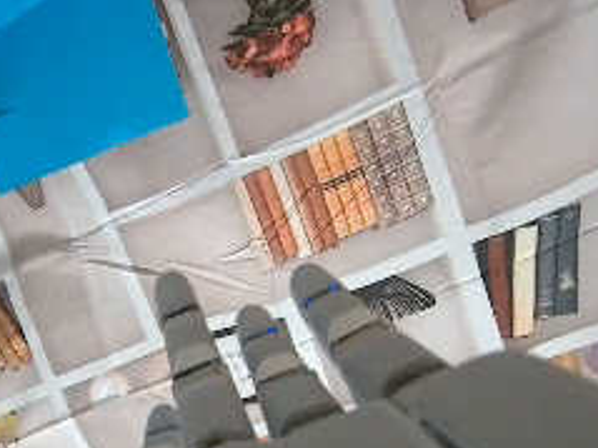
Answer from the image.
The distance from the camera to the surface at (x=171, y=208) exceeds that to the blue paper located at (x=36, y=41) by 14.4 centimeters.
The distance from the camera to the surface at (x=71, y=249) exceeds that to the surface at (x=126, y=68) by 15.5 centimeters.
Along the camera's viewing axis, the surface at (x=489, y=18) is 62.5 centimeters out.
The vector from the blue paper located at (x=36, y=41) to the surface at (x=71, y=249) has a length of 24.4 centimeters.
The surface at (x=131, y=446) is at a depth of 67.2 centimeters.
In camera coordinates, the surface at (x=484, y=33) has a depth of 62.7 centimeters.
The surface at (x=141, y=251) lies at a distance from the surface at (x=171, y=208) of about 6.3 centimeters.
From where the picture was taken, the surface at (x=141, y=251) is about 65.1 centimeters away.
